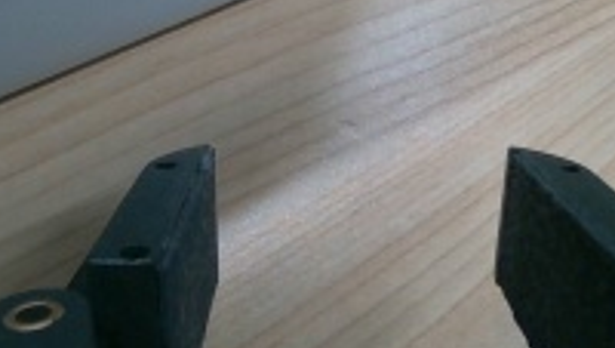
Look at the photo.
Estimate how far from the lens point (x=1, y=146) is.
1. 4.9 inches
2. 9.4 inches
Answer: 1.
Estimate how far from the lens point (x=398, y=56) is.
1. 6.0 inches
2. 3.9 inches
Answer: 1.
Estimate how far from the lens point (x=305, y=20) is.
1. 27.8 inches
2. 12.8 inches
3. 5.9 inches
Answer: 3.
